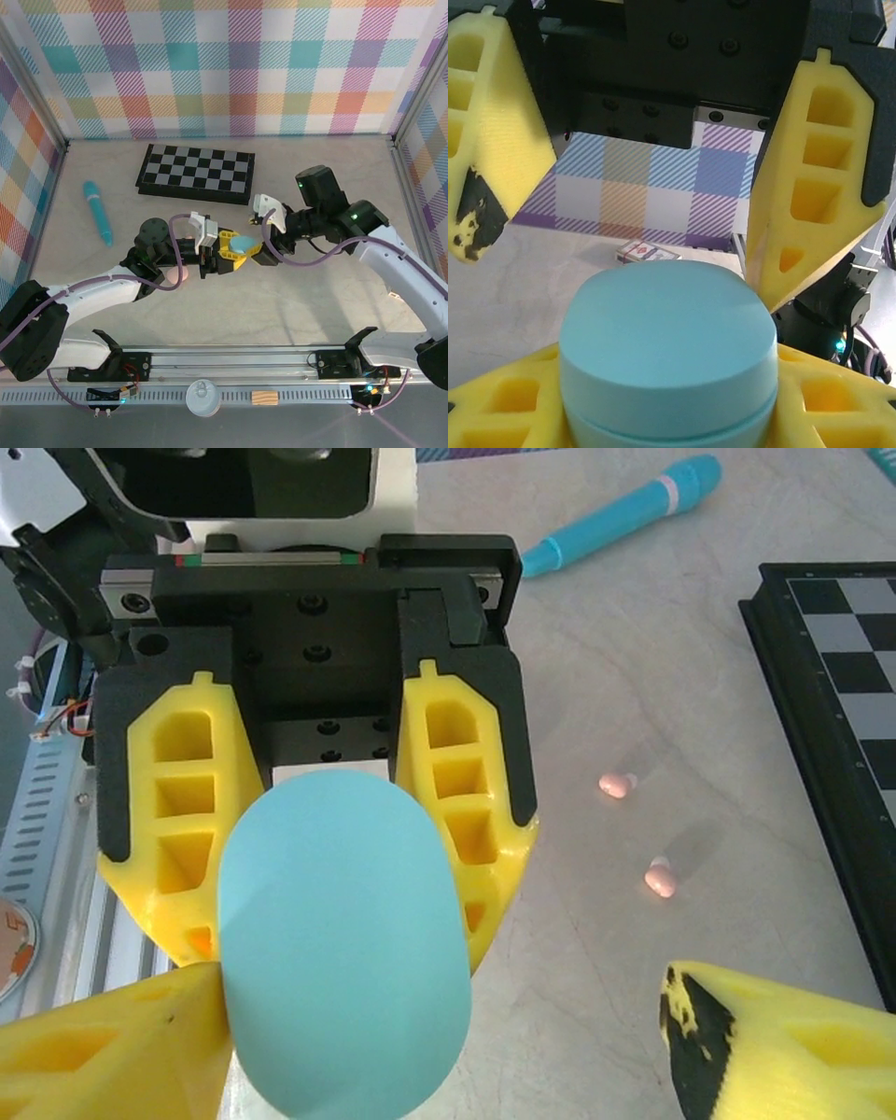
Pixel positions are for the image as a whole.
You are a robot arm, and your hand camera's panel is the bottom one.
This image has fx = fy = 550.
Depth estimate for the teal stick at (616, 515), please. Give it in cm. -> 51.1
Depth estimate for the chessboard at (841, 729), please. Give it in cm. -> 37.8
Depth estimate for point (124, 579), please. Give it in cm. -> 12.2
